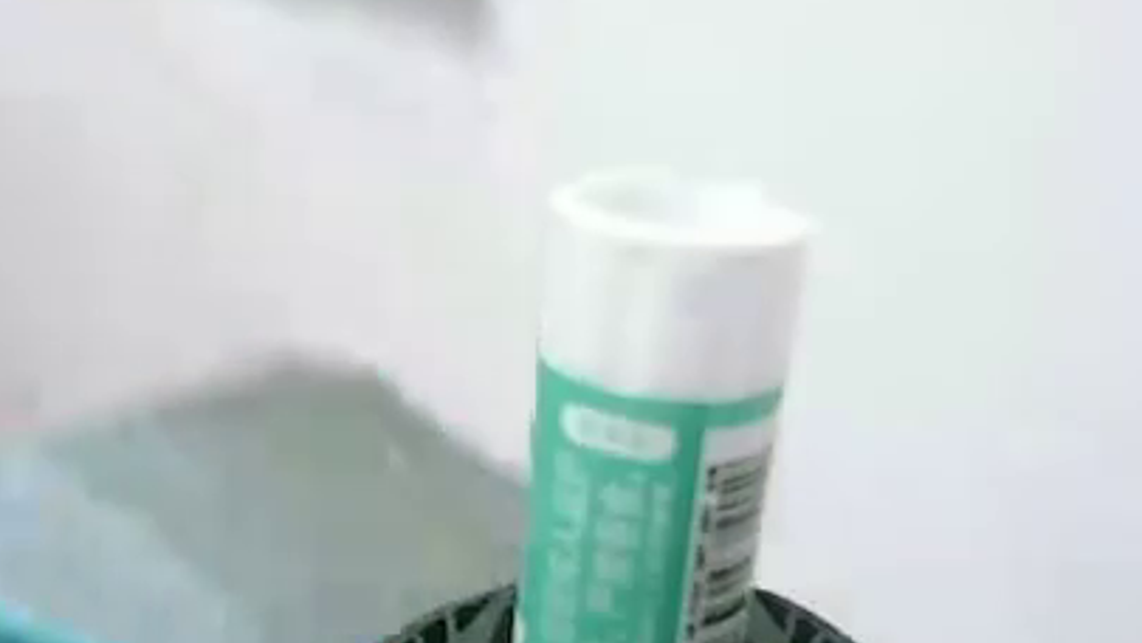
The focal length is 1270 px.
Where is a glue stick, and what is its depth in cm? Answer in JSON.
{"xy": [666, 314], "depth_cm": 9.6}
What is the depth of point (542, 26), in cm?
57.2
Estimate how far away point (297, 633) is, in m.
0.47
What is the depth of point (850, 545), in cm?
54.4
